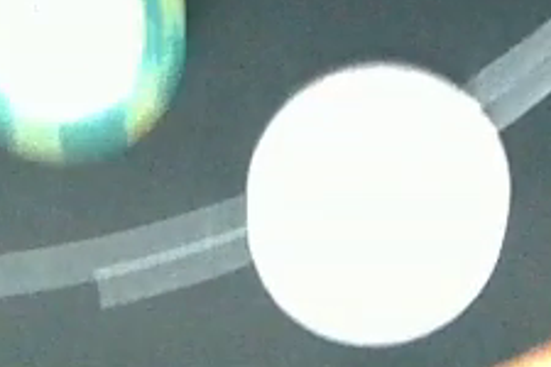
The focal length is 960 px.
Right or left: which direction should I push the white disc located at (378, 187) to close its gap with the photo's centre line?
left
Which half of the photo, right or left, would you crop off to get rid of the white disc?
right
